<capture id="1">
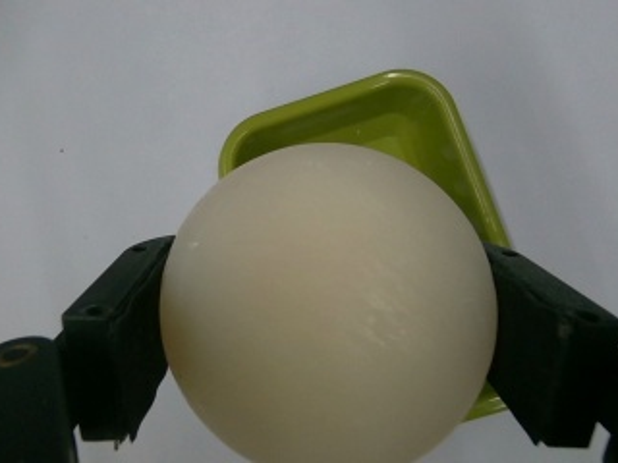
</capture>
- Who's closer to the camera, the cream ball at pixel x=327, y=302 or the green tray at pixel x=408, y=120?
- The cream ball
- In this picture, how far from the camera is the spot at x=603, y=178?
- About 189 mm
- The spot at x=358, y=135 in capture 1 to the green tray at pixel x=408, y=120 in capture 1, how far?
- About 21 mm
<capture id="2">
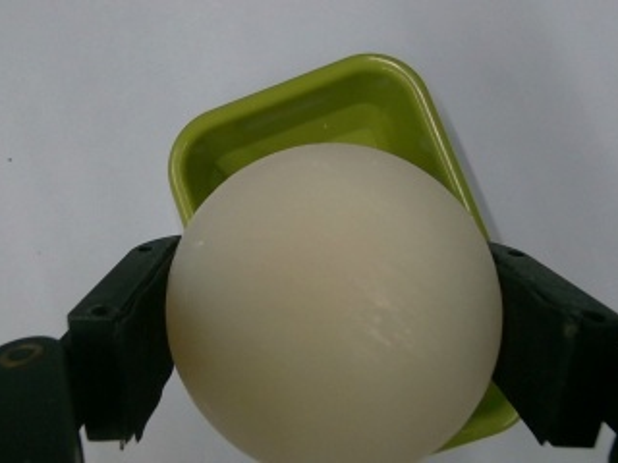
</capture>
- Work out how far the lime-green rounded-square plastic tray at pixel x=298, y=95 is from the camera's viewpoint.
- About 144 mm
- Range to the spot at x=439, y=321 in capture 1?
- About 75 mm
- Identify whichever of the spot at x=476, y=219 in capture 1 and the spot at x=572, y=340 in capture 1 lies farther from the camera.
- The spot at x=476, y=219 in capture 1
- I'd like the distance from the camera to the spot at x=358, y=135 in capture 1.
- About 181 mm
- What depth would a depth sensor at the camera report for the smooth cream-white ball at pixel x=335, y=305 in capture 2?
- About 71 mm
